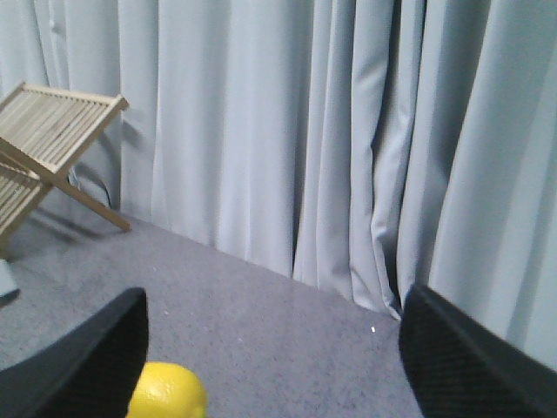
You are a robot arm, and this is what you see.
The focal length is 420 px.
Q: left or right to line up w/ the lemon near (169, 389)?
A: Left.
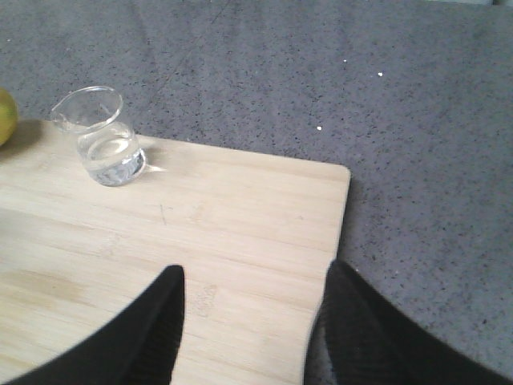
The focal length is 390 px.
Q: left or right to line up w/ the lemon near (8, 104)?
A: Left.
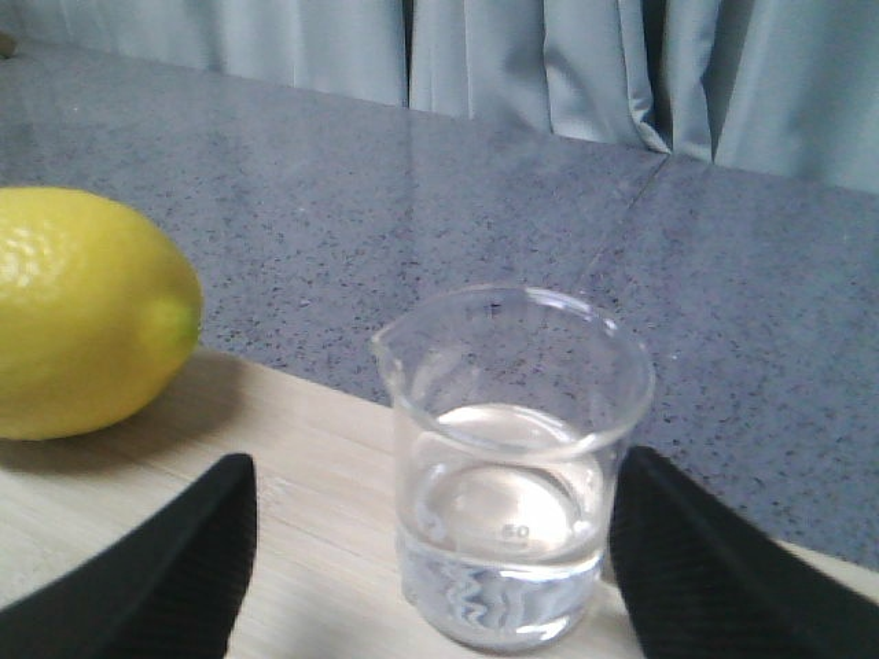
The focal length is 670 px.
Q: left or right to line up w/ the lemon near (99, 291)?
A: Left.
